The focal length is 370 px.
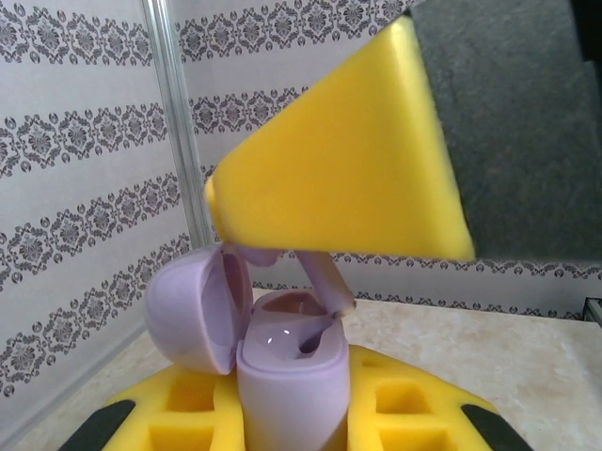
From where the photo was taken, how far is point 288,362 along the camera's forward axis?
0.198 feet

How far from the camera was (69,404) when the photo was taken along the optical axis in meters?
0.497

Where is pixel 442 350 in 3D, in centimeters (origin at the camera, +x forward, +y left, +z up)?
(52.6, -21.1, -17.5)

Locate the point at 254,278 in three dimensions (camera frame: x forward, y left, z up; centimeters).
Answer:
(83.2, 9.0, -11.2)

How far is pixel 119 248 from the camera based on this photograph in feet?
2.084

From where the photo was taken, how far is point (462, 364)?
49.8 centimetres

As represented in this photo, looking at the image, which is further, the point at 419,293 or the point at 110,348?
the point at 419,293

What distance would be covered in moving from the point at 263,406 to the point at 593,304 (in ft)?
2.390

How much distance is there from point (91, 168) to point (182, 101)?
0.232 meters

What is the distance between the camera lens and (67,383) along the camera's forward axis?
548 mm

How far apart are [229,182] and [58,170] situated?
22.60 inches

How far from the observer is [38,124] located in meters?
0.496

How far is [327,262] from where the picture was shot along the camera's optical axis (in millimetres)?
77

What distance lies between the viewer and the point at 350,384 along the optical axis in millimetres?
67

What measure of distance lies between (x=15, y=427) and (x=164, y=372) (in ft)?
1.895

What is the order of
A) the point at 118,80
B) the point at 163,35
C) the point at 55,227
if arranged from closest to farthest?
the point at 55,227 < the point at 118,80 < the point at 163,35

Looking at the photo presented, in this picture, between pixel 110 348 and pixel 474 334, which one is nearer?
pixel 474 334
